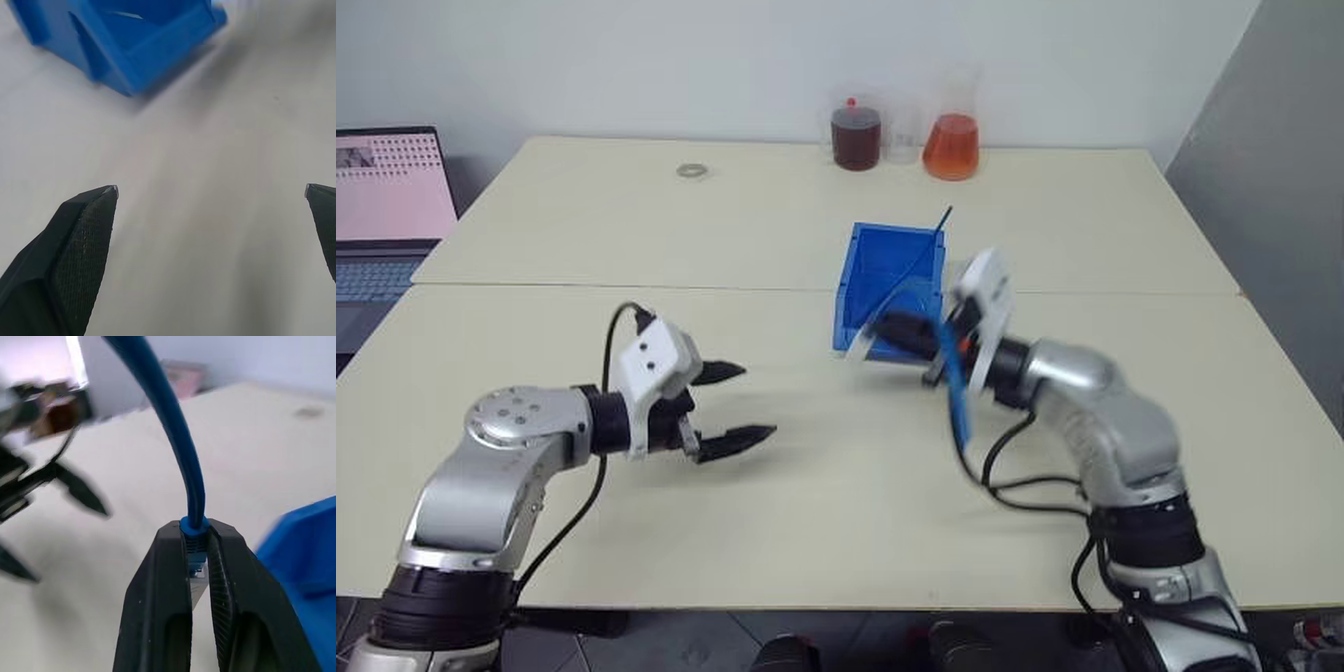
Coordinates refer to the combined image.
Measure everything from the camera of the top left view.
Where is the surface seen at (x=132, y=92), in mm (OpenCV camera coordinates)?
(-25, -54, 200)

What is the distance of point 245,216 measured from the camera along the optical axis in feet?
0.571

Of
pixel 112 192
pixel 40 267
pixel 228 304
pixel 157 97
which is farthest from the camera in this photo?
pixel 157 97

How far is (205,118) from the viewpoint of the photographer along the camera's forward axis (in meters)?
0.232

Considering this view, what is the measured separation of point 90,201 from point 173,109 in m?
0.173

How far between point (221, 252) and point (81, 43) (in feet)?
0.580

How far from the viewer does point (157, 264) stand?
16.0 cm

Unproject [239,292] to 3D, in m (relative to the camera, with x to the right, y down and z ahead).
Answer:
(0.039, 0.069, 0.149)

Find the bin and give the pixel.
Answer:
(133, 42)

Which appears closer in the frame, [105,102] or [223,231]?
[223,231]

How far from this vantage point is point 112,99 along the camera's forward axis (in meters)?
0.252

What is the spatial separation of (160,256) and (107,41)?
14.2 centimetres

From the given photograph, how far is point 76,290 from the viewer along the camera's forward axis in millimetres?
69

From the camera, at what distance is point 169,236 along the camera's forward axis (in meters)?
0.173

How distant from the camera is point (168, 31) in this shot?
0.209 metres

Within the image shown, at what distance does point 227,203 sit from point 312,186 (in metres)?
0.089

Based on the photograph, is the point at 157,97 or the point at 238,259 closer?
the point at 238,259

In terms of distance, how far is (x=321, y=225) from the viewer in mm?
89
